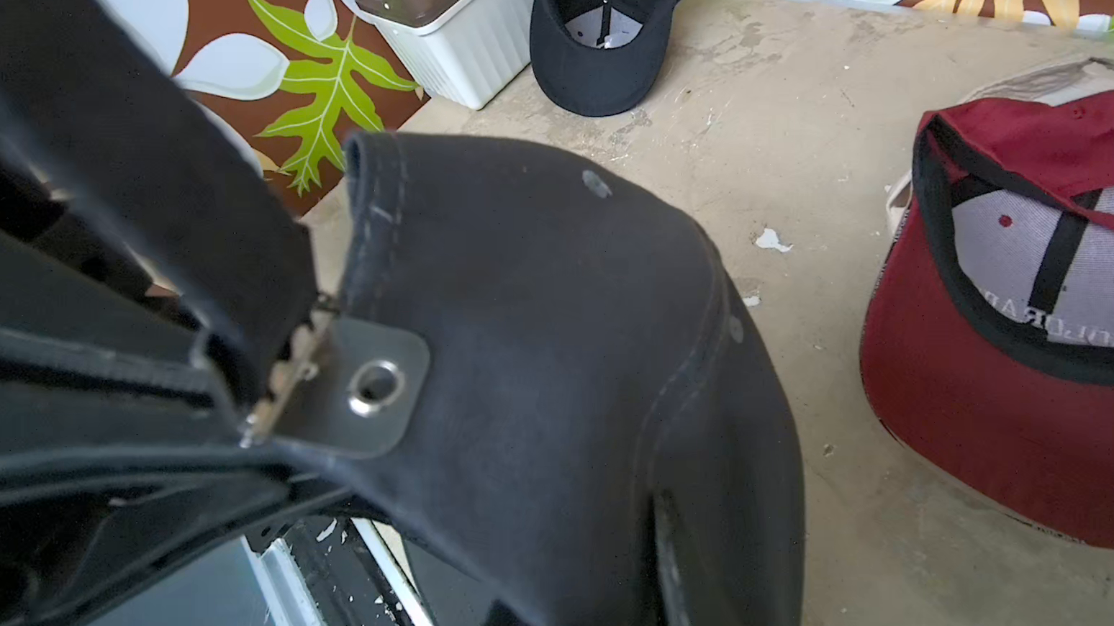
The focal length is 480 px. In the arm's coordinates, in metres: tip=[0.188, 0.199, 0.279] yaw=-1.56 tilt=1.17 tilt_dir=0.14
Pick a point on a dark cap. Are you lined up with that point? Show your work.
Dark cap: pixel (550, 339)
Where the gripper would land, going straight down: (731, 623)
Error right in the picture ~ 0.000 m
Error up in the picture ~ 0.020 m
Picture right, in the arm's axes = (cos(yaw), sin(yaw)) = (cos(-1.56), sin(-1.56)) = (0.011, -1.000)
Picture up, in the arm's axes = (-sin(yaw), cos(yaw)) = (1.000, 0.011)
Move = error right * picture right + error up * picture up = 0.000 * (0.011, -1.000) + 0.020 * (1.000, 0.011) = (0.020, 0.000) m
Target = tip + move = (0.188, 0.199) + (0.020, 0.000) = (0.208, 0.199) m
Length of the move = sqrt(0.020**2 + 0.000**2) = 0.02000 m
Lined up (within 0.02 m)? 0.02000 >= 0.02, so no
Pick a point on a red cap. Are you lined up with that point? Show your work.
Red cap: pixel (1072, 452)
Where the gripper would land, going straight down: (731, 623)
Error right in the picture ~ 0.191 m
Error up in the picture ~ 0.063 m
Picture right, in the arm's axes = (cos(yaw), sin(yaw)) = (cos(-1.56), sin(-1.56)) = (0.011, -1.000)
Picture up, in the arm's axes = (-sin(yaw), cos(yaw)) = (1.000, 0.011)
Move = error right * picture right + error up * picture up = 0.191 * (0.011, -1.000) + 0.063 * (1.000, 0.011) = (0.065, -0.190) m
Target = tip + move = (0.188, 0.199) + (0.065, -0.190) = (0.253, 0.009) m
Length of the move = sqrt(0.065**2 + (-0.190)**2) = 0.201 m
Lined up (within 0.02 m)? 0.201 >= 0.02, so no
